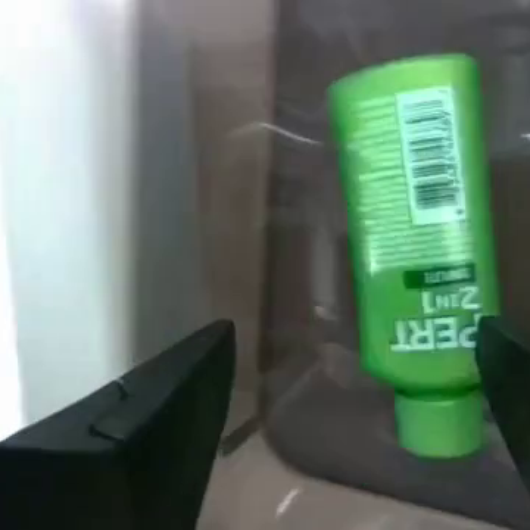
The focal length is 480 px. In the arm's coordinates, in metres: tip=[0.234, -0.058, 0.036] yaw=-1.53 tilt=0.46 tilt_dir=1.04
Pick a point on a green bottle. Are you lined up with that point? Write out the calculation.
Green bottle: at (420, 234)
Going straight down, the gripper lands at: (382, 330)
Offset right in the picture ≈ 0.008 m
Offset up in the picture ≈ 0.025 m
Picture right, in the arm's axes = (cos(yaw), sin(yaw)) = (cos(-1.53), sin(-1.53)) = (0.041, -0.999)
Picture up, in the arm's axes = (-sin(yaw), cos(yaw)) = (0.999, 0.041)
Move = offset right * picture right + offset up * picture up = 0.008 * (0.041, -0.999) + 0.025 * (0.999, 0.041) = (0.025, -0.007) m
New position = tip + move = (0.234, -0.058) + (0.025, -0.007) = (0.259, -0.065) m
Distance to move = sqrt(0.025^2 + (-0.007)^2) = 0.026 m
Lined up (within 0.02 m)? 0.026 >= 0.02, so no
